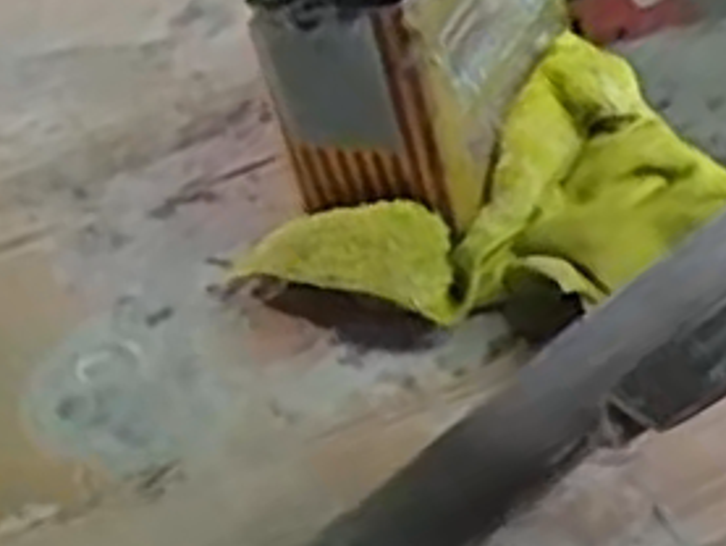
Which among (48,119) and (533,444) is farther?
(48,119)

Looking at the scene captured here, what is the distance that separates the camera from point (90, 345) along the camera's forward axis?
78.9 cm

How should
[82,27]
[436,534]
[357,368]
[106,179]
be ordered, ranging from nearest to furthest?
[436,534] < [357,368] < [106,179] < [82,27]

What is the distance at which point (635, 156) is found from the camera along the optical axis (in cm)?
78.4

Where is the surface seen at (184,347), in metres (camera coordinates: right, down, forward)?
(-0.092, 0.039, 0.783)

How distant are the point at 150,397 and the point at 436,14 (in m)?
0.233

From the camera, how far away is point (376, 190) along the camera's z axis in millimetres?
744

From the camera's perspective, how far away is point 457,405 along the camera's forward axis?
702 millimetres

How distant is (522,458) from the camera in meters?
0.550

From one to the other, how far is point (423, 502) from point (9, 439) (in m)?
0.272

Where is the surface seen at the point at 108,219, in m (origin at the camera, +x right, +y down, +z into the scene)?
(-0.141, -0.029, 0.850)

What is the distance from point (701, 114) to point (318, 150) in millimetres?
1466

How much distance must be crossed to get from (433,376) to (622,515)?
125mm

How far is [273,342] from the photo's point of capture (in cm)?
77.2

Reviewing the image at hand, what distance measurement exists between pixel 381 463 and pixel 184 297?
172 millimetres

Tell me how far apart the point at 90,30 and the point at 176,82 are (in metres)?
0.088

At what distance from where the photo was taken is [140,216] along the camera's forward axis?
0.854m

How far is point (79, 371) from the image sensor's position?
0.774m

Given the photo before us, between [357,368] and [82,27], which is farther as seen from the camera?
[82,27]

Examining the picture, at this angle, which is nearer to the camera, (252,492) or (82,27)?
(252,492)

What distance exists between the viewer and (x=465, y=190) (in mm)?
748

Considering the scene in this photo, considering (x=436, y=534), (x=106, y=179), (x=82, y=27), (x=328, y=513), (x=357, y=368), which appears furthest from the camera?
(x=82, y=27)

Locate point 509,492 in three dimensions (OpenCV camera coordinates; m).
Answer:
(0.052, 0.078, 0.541)
